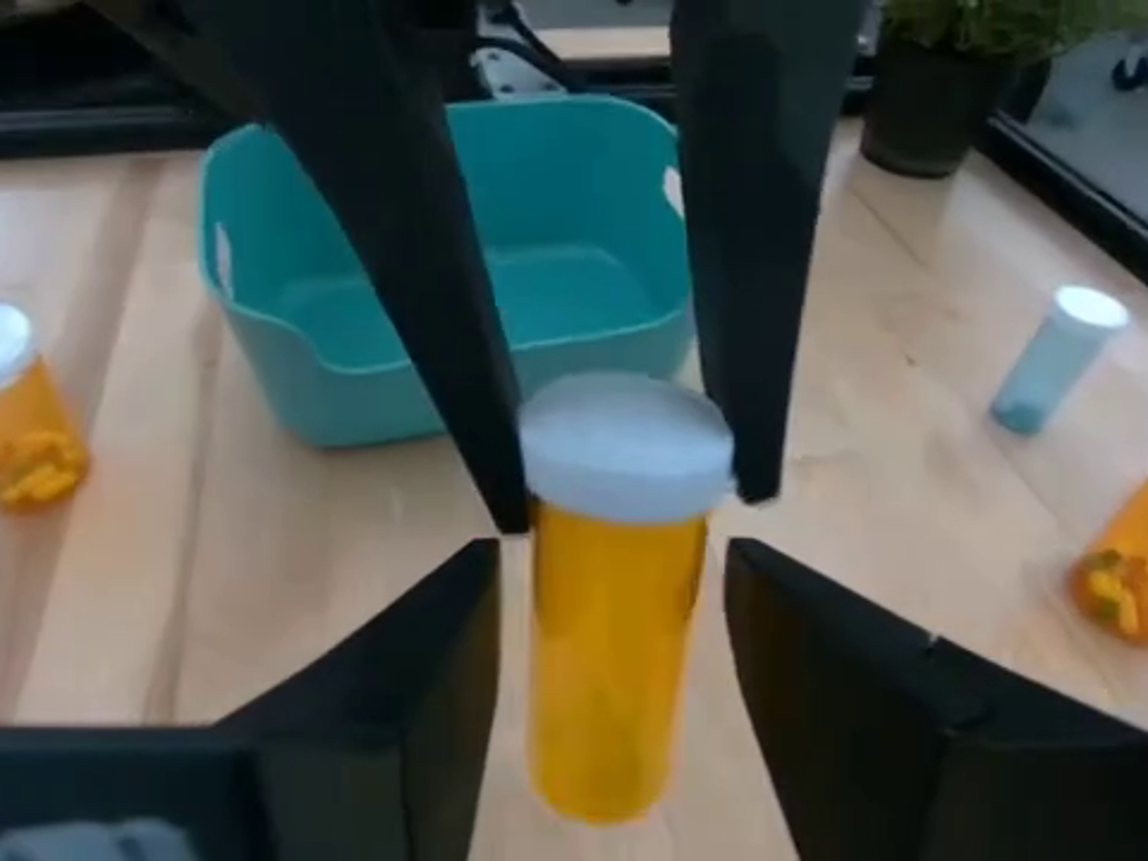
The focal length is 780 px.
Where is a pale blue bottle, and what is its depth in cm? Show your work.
Pixel: (1089, 314)
Endpoints: (998, 422), (1103, 294)
Apparent size = sqrt((1103 - 998)^2 + (422 - 294)^2) = 166 px
Real size ≈ 6.4 cm
Depth = focal length * real size / apparent size = 780 * 6.4 / 166 = 30.1 cm
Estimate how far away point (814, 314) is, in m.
0.391
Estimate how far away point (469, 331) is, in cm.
9.2
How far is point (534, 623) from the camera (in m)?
0.108
